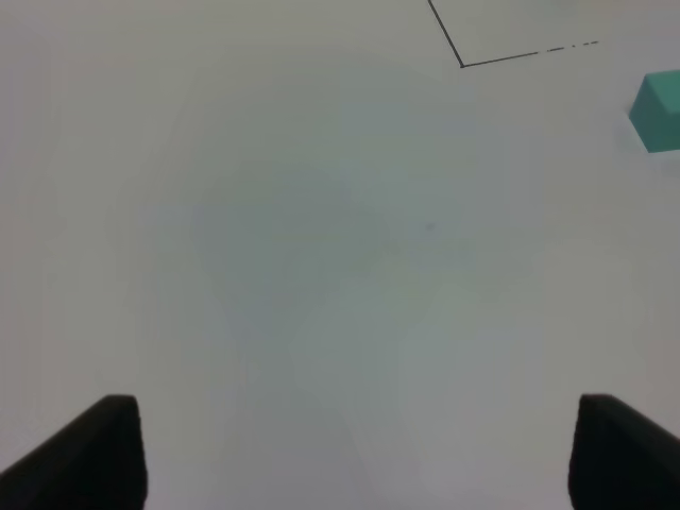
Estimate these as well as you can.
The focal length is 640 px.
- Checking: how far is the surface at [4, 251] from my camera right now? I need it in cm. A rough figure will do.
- About 43 centimeters.
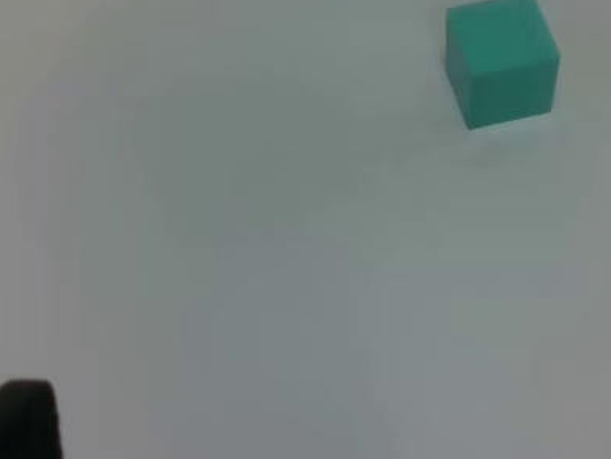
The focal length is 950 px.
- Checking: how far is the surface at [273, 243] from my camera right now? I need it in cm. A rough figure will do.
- About 40 centimeters.
